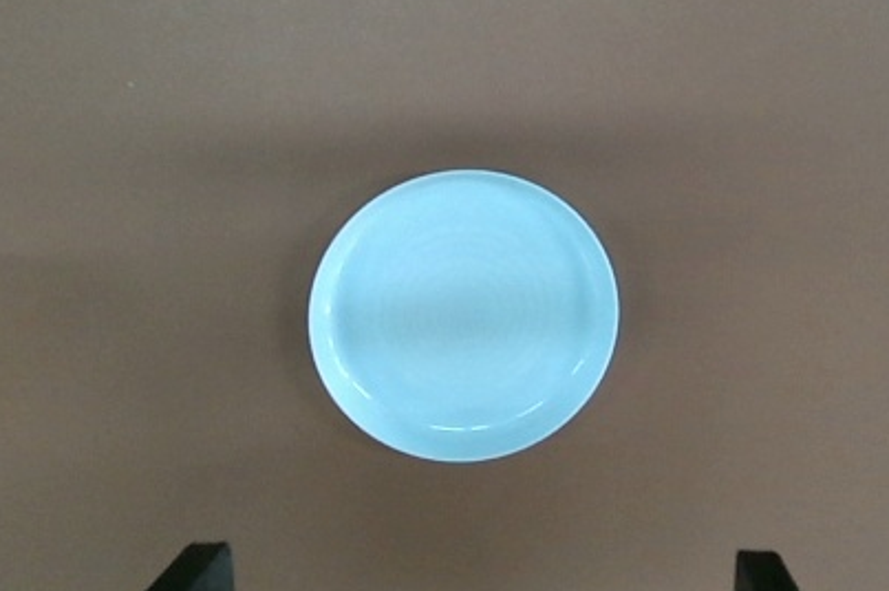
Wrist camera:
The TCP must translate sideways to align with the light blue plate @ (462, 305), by 3.8 cm to the left.
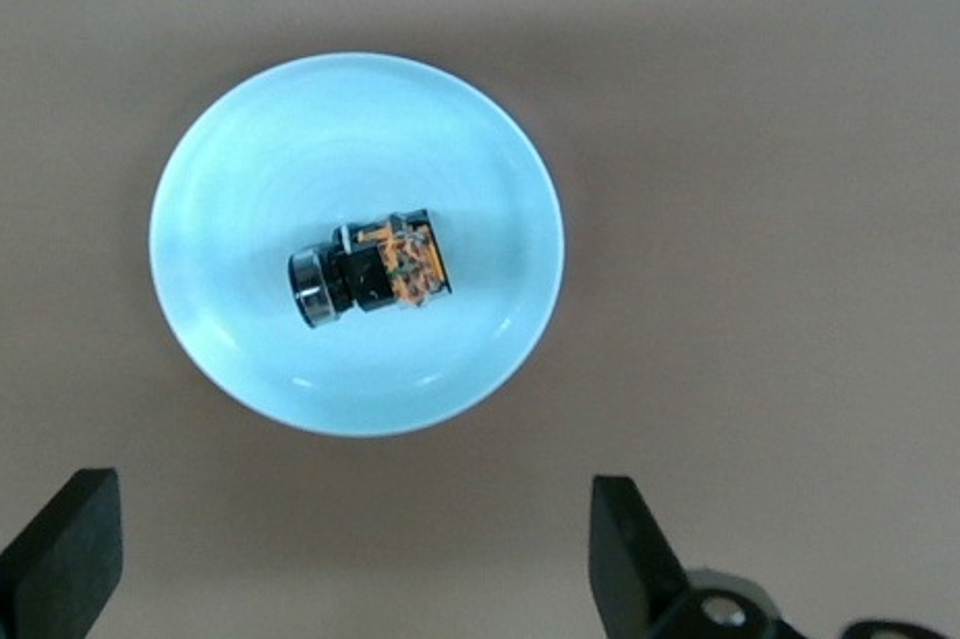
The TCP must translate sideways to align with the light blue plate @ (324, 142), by 2.8 cm to the left.
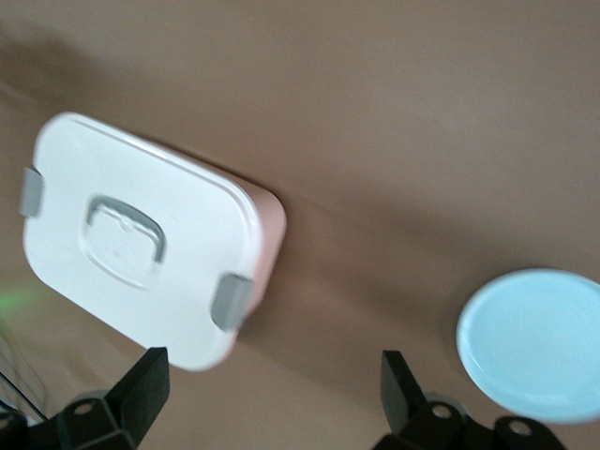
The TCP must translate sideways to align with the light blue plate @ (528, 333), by 28.7 cm to the right.
